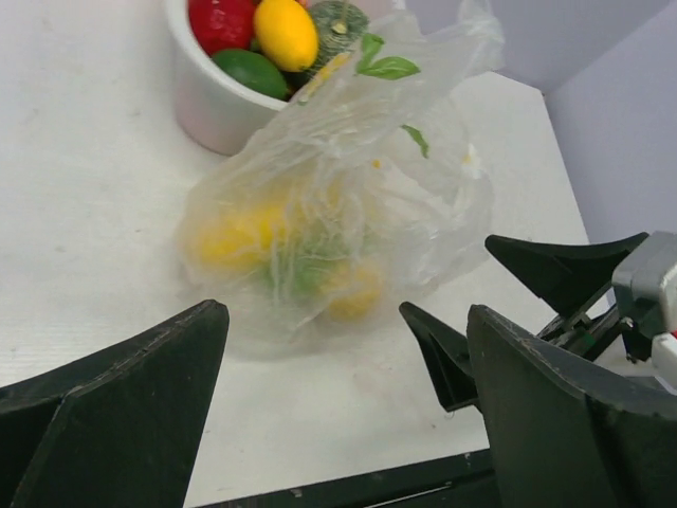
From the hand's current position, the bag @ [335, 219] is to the left.
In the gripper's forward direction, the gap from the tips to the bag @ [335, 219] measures 18.6 centimetres.
